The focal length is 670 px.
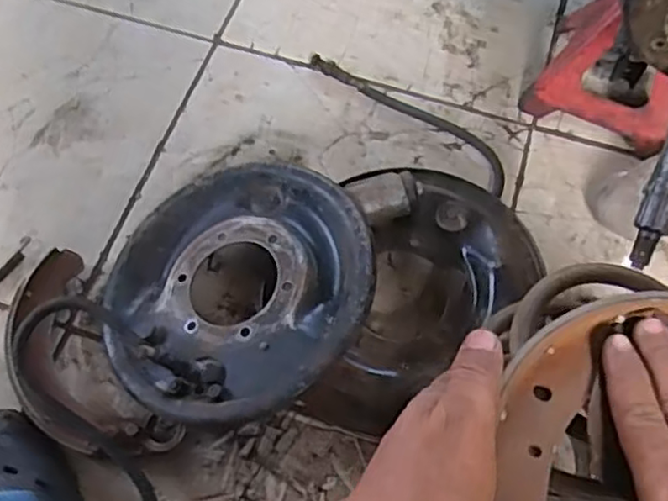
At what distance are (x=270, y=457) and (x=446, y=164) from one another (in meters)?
0.378

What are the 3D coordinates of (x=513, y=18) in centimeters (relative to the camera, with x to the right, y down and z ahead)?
(22.8, -29.4, 86.8)

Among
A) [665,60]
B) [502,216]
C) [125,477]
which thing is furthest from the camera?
[502,216]

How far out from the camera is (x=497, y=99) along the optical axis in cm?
82.0

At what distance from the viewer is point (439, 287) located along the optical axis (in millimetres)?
691

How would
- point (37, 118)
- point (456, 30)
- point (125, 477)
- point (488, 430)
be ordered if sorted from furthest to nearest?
point (456, 30)
point (37, 118)
point (125, 477)
point (488, 430)

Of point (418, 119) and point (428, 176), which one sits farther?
point (418, 119)

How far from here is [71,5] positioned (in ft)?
2.786

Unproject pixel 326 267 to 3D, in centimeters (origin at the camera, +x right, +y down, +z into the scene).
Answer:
(-0.7, 1.6, 64.3)

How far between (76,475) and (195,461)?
10.7 centimetres

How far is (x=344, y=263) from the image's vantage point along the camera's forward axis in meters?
0.637

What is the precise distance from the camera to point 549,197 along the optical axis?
76.8 cm

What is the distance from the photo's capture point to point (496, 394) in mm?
313

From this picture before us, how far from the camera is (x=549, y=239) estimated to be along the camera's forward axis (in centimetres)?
74.6

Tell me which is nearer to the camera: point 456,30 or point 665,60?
point 665,60

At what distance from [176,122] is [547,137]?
17.16 inches

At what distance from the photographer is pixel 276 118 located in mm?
798

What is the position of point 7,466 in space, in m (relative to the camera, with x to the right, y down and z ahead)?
(-0.275, 0.182, 0.557)

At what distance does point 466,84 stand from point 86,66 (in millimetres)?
467

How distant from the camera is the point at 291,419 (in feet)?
2.154

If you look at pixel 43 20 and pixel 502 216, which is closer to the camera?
pixel 502 216

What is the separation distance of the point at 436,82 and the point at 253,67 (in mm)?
224

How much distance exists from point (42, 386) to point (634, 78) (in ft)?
2.366
